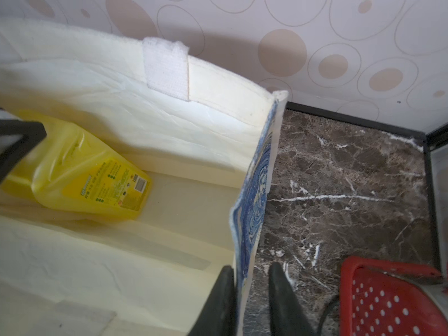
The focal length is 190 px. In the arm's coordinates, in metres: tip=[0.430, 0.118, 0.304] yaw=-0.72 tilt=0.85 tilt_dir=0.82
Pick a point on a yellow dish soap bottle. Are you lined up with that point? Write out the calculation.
Yellow dish soap bottle: at (84, 174)
Where the gripper would land if lowered vertically: (252, 274)
Offset right in the image ~ -0.207 m
Offset up in the image ~ 0.091 m
Image right, in the arm's axes = (cos(yaw), sin(yaw)) = (cos(-0.72), sin(-0.72)) = (0.752, -0.659)
Image up, in the arm's axes = (-sin(yaw), cos(yaw)) = (0.659, 0.752)
Move = offset right * image right + offset up * image up = -0.207 * (0.752, -0.659) + 0.091 * (0.659, 0.752) = (-0.096, 0.205) m
Goal = tip + move = (0.430, 0.118) + (-0.096, 0.205) = (0.334, 0.323) m
Distance to move = sqrt((-0.096)**2 + 0.205**2) = 0.226 m
Lined up (within 0.02 m)? 0.226 >= 0.02, so no
